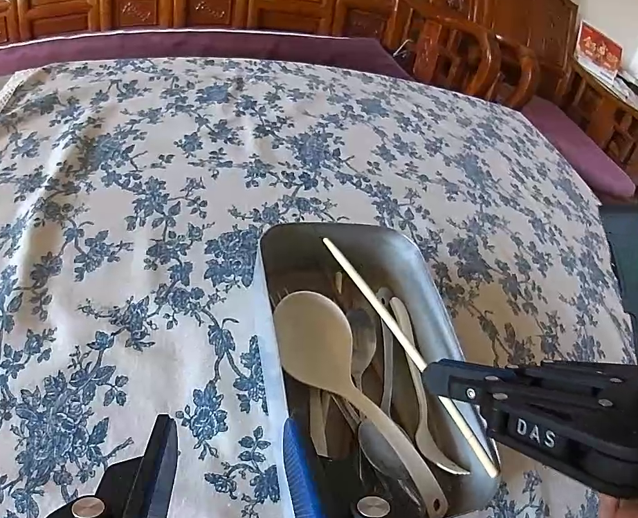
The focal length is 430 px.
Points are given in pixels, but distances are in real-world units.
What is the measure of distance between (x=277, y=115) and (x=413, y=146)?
18.6 cm

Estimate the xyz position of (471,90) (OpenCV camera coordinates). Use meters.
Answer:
(0.371, -0.399, 0.907)

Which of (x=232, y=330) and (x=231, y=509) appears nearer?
(x=231, y=509)

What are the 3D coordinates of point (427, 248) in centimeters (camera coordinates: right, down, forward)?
(10.8, -1.2, 41.2)

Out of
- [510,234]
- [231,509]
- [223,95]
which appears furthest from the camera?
[223,95]

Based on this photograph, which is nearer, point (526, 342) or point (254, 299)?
point (254, 299)

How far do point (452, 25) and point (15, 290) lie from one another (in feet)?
3.59

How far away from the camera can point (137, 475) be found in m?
0.08

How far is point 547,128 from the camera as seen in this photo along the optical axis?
112.0 cm

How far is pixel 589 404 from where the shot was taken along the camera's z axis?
0.473ft

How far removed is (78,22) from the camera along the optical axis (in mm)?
1011

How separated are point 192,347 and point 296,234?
0.11 metres

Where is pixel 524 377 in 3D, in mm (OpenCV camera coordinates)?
(115, 59, 209)

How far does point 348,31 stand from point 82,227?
1218 mm

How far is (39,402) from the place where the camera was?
0.22 meters

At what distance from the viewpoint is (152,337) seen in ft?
0.90

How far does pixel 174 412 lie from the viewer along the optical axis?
241mm

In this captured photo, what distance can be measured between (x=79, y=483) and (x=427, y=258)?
34.4 centimetres

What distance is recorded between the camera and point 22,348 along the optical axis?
0.781 ft

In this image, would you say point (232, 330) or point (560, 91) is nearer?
point (232, 330)

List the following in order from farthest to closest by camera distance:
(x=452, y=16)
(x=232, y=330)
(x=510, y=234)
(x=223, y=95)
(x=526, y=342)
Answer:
(x=452, y=16) → (x=223, y=95) → (x=510, y=234) → (x=526, y=342) → (x=232, y=330)

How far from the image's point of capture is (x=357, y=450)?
245 millimetres

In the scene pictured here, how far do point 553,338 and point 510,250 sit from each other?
0.12 metres
